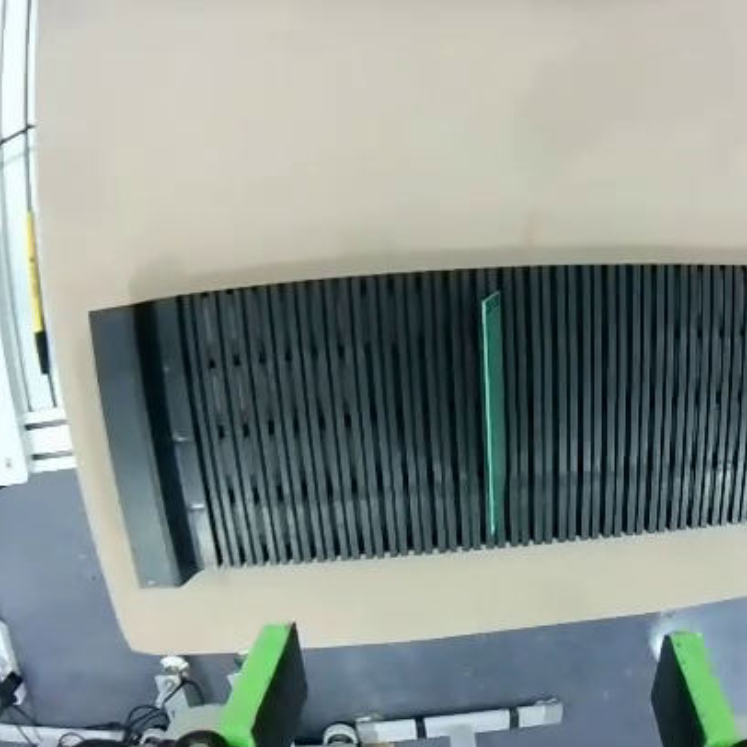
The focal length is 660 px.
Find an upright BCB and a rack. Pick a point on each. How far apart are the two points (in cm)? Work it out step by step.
Upright BCB: at (492, 420), depth ≈ 39.2 cm
Rack: at (251, 414), depth ≈ 38.7 cm
Gap in the image plane ≈ 14.7 cm
Depth gap = 39.2 - 38.7 = 0.5 cm
Total distance = √(gap in the image plane² + depth gap²) = √(14.7² + 0.5²) = 14.7 cm
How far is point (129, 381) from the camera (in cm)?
35.1
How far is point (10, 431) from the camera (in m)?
0.51
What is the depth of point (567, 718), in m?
1.64
